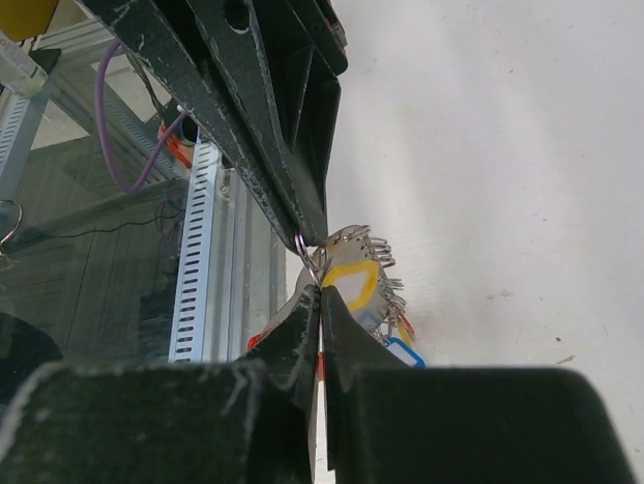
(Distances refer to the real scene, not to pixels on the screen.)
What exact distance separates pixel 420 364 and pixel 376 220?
0.15 meters

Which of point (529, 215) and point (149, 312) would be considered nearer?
point (529, 215)

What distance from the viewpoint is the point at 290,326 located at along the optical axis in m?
0.10

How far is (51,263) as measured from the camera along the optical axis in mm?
518

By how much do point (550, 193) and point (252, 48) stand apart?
34.8 cm

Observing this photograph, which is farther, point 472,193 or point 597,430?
point 472,193

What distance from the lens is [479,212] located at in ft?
1.27

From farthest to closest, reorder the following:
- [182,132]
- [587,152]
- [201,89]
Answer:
[182,132] → [587,152] → [201,89]

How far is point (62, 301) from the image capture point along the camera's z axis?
0.48 m

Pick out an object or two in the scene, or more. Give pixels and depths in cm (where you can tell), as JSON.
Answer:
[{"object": "yellow-tagged key", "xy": [352, 281], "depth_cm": 17.5}, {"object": "blue-tagged key", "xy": [406, 353]}]

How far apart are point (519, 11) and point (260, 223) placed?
0.41 meters

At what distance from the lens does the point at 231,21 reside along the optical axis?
12.5 cm

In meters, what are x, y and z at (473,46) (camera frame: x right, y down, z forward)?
(0.185, -0.238, 0.487)

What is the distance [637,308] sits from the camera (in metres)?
0.32

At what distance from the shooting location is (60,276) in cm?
50.4

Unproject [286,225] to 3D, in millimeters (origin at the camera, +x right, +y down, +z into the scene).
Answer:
(-13, -6, 148)

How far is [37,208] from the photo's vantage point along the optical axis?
574 millimetres

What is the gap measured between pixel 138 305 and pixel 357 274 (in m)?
0.35
